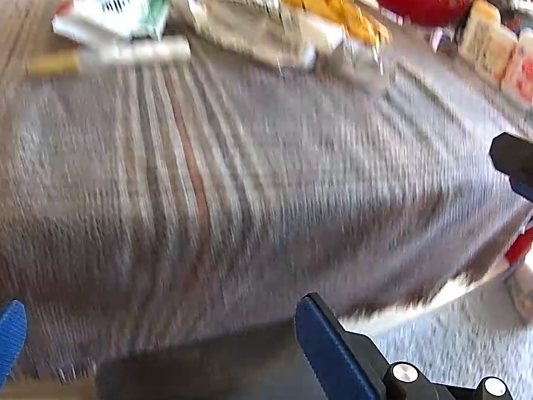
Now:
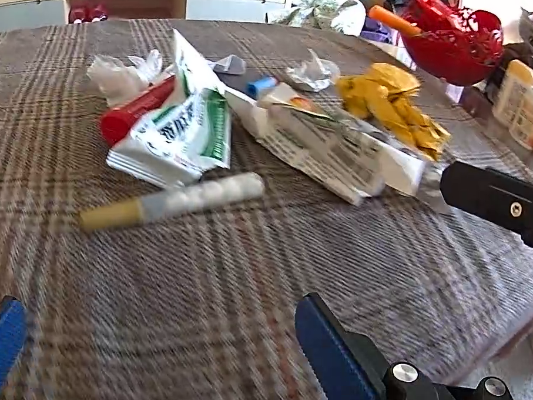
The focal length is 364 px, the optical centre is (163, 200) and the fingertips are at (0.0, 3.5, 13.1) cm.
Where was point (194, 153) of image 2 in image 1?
[127, 24]
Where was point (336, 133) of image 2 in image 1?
[265, 17]
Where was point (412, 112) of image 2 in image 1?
[346, 9]
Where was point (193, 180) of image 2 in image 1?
[127, 43]
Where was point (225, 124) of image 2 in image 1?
[163, 10]
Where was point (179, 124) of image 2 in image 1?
[118, 5]
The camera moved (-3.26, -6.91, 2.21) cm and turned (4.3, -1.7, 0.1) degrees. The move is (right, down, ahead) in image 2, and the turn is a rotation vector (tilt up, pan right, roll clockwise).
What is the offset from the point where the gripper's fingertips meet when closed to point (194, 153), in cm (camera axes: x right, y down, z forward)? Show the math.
Same point in image 1: (127, 24)
Lens distortion: too large to triangulate
Depth by eye ≈ 19.9 cm
Right of the camera = (x − centre x) × depth ÷ focal length = (194 − 163) × 19.9 ÷ 364 = 1.7 cm
Down from the camera = (y − centre y) × depth ÷ focal length = (153 − 200) × 19.9 ÷ 364 = -2.6 cm
Offset = (right, down, depth) − fingertips = (1.7, -2.6, 19.9) − (0.0, 3.5, 13.1) = (1.7, -6.1, 6.8) cm
Between the fingers? no
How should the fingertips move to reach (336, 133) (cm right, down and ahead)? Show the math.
Same point in image 1: (265, 17)
Lens distortion: too large to triangulate
Depth by eye ≈ 19.8 cm
Right of the camera ≈ 10.4 cm
Down from the camera ≈ -4.1 cm
Offset = (right, down, depth) − fingertips = (10.4, -4.1, 19.8) − (0.0, 3.5, 13.1) = (10.4, -7.6, 6.7) cm
Between the fingers? no
